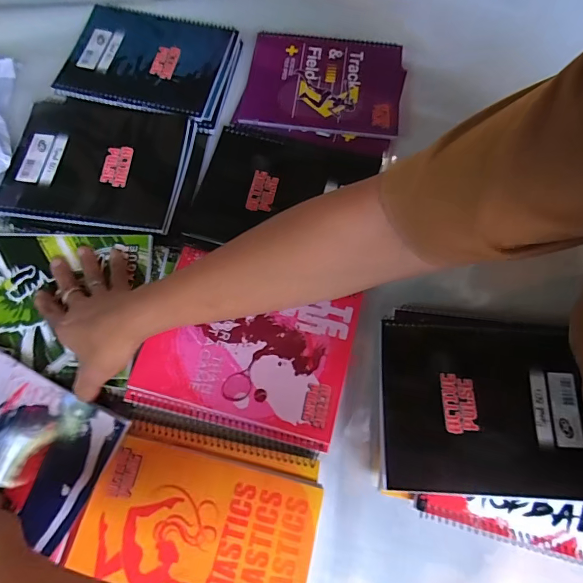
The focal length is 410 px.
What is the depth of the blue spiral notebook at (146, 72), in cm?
53.1
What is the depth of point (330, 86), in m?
0.52
